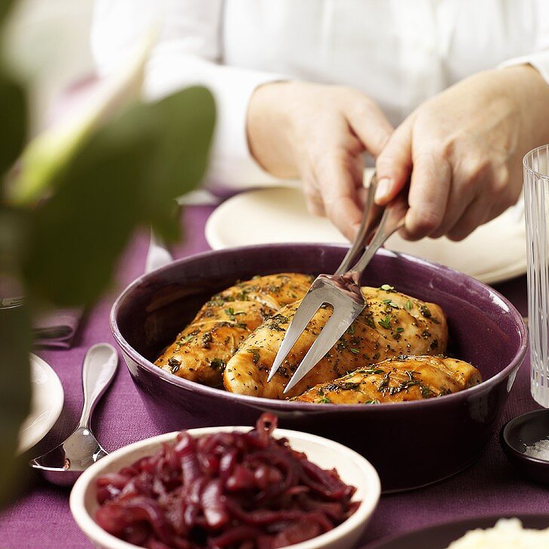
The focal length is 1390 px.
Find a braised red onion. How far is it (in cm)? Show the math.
Pixel: (224, 496)
Opposite edges: (99, 500), (354, 488)
Span in the image = √((354 − 99)² + (500 − 488)²) = 255 px
Real span ≈ 12.1 cm
Depth = focal length × real span / span in the image = 1390 × 12.1 / 255 = 66.0 cm
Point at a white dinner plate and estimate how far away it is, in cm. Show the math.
Pixel: (302, 227)
Opposite edges: (210, 215), (525, 252)
Span in the image = √((525 − 210)² + (252 − 215)²) = 317 px
Real span ≈ 25.2 cm
Depth = focal length × real span / span in the image = 1390 × 25.2 / 317 = 110.5 cm
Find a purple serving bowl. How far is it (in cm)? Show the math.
Pixel: (357, 426)
Opposite edges: (110, 321), (510, 387)
Span in the image = √((510 − 110)² + (387 − 321)²) = 405 px
Real span ≈ 22.7 cm
Depth = focal length × real span / span in the image = 1390 × 22.7 / 405 = 77.9 cm
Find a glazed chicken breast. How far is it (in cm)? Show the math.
Pixel: (348, 355)
Opposite edges: (224, 373), (443, 314)
Span in the image = √((443 − 224)² + (373 − 314)²) = 227 px
Real span ≈ 13.7 cm
Depth = focal length × real span / span in the image = 1390 × 13.7 / 227 = 83.9 cm
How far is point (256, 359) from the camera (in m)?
0.80
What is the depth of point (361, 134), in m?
1.07
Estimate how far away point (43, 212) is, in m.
0.47
